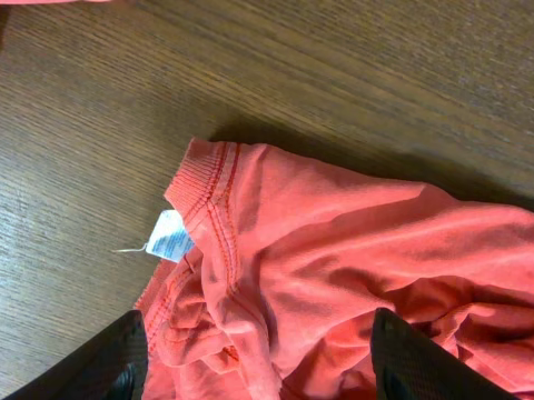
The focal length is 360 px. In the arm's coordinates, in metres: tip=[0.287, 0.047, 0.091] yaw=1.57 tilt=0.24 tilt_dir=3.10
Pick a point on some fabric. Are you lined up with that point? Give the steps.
Fabric: pixel (328, 242)
Where the gripper would land: (257, 235)
Error right in the image ≈ 0.034 m
Error up in the image ≈ -0.004 m
Image right, in the arm's axes = (cos(yaw), sin(yaw)) = (cos(1.57), sin(1.57)) = (0.001, 1.000)
Image up, in the arm's axes = (-sin(yaw), cos(yaw)) = (-1.000, 0.001)
Move = error right · image right + error up · image up = 0.034 · (0.001, 1.000) + (-0.004) · (-1.000, 0.001) = (0.004, 0.034) m
Goal = tip + move = (0.287, 0.047) + (0.004, 0.034) = (0.291, 0.081) m
Length of the move = √(0.004² + 0.034²) = 0.034 m
Lined up (within 0.02 m)? 0.034 ≥ 0.02, so no
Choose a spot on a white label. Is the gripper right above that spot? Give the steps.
White label: pixel (169, 243)
Where the gripper would land: (257, 235)
Error right in the image ≈ -0.047 m
Error up in the image ≈ -0.010 m
Image right, in the arm's axes = (cos(yaw), sin(yaw)) = (cos(1.57), sin(1.57)) = (0.001, 1.000)
Image up, in the arm's axes = (-sin(yaw), cos(yaw)) = (-1.000, 0.001)
Move = error right · image right + error up · image up = -0.047 · (0.001, 1.000) + (-0.010) · (-1.000, 0.001) = (0.010, -0.047) m
Goal = tip + move = (0.287, 0.047) + (0.010, -0.047) = (0.297, 0.000) m
Length of the move = √(0.010² + (-0.047)²) = 0.048 m
Lined up (within 0.02 m)? 0.048 ≥ 0.02, so no
